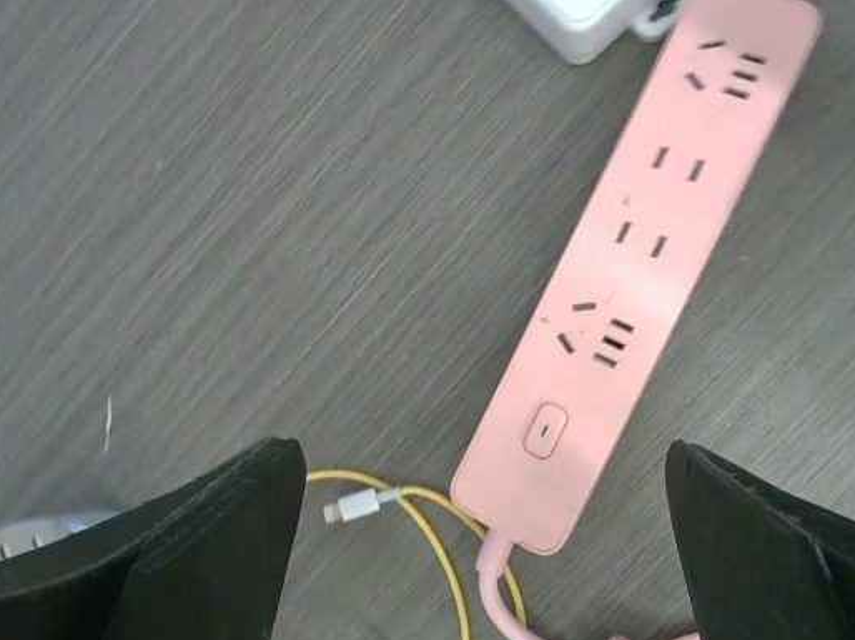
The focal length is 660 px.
left/right distance from the fingertips to the white cube plug adapter at pixel (581,12)
Give it in meters. Tell me briefly. Should be 0.033 metres to the right.
From where this photo was taken, how far away is the pink power strip at pixel (732,62)? Give it in meters. Tell me briefly. Approximately 0.213 metres.
Estimate the distance between the camera and the white cube plug adapter at pixel (581,12). Give it in meters. Tell me briefly. It's 0.221 metres away.
Is the pink power strip at pixel (732,62) on the gripper's line, within 0.037 metres? Yes or no? No
